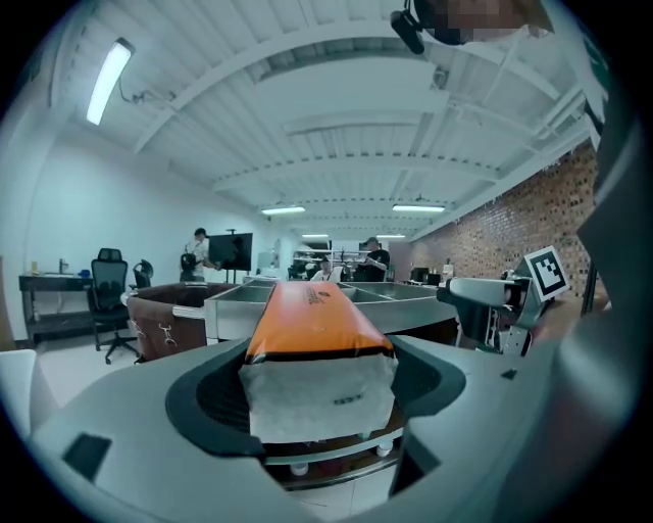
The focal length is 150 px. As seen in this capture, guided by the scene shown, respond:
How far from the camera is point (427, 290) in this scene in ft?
1.916

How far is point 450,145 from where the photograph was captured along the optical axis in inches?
62.66

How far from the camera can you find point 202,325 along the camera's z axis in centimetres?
28.0

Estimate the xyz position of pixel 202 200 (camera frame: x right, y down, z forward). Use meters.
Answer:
(-2.647, -1.270, 2.653)

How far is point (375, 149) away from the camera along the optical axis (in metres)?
2.018

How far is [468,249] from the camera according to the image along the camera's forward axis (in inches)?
113.42

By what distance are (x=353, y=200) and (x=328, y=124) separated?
9.387ft

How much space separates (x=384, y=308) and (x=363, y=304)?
0.188ft

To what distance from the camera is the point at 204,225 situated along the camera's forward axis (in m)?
2.785

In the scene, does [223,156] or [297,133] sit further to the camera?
[223,156]

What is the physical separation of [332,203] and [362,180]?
138.3 cm

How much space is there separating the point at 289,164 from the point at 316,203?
1.857 metres

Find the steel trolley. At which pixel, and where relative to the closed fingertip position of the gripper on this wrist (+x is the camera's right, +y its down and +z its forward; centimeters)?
(231, 306), offset (-19.8, 4.1, 16.2)

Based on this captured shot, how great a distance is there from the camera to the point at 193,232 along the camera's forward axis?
2.537 m

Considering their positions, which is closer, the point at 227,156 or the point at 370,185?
the point at 227,156

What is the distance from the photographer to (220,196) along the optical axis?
10.268ft

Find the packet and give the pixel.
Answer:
(315, 319)

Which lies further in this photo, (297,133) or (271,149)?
(271,149)

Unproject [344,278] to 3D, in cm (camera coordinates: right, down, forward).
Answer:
(41.5, 42.2, 348.0)
